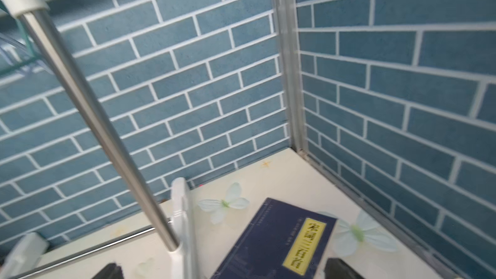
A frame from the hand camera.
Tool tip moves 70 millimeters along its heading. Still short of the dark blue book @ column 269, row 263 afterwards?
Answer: Yes
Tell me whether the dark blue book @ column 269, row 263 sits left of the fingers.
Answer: No
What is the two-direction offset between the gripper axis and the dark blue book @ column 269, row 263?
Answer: 76 millimeters right; 205 millimeters down
